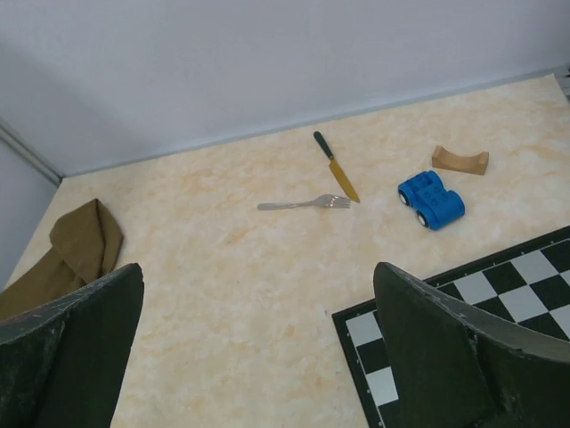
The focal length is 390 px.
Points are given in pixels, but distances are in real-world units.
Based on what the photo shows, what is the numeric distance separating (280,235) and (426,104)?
1.187 feet

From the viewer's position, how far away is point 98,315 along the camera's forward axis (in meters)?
0.104

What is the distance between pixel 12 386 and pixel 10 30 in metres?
0.878

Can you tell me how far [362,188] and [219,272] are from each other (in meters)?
0.276

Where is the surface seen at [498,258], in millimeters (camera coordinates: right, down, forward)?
(266, 55, 490)

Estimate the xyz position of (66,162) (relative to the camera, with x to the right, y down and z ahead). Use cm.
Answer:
(-57.9, -13.6, 99.0)

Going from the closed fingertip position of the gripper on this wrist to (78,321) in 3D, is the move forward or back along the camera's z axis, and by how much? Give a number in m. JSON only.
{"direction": "back", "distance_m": 0.055}

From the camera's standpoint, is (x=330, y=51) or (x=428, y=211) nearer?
(x=428, y=211)

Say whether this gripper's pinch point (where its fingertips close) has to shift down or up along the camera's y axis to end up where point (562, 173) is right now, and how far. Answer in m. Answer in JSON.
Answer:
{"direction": "up", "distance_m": 0.078}

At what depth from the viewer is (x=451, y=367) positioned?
0.089 meters

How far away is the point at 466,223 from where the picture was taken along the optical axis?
0.550 m

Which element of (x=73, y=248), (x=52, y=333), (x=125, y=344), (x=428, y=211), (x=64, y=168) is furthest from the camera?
(x=64, y=168)

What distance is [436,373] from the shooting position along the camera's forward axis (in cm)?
9.6

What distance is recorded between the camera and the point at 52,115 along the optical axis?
2.835 ft

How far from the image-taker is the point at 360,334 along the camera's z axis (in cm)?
48.6

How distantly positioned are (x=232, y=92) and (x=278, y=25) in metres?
0.166

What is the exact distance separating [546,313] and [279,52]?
22.29 inches

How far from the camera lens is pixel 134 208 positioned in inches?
32.35

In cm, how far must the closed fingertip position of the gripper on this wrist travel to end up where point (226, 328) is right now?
46.0

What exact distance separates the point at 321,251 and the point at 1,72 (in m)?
0.767

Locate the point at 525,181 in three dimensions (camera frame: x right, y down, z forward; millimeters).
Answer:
(342, -46, 557)

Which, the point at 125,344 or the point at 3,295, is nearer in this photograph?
the point at 125,344

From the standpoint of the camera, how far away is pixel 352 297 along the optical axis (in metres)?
0.540

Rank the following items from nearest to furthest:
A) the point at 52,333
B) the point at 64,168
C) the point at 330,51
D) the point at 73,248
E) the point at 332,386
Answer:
the point at 52,333 → the point at 332,386 → the point at 330,51 → the point at 73,248 → the point at 64,168

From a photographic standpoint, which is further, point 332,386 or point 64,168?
point 64,168

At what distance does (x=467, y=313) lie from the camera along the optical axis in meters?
0.096

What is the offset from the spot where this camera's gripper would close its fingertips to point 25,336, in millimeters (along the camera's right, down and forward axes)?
(-42, 3, -74)
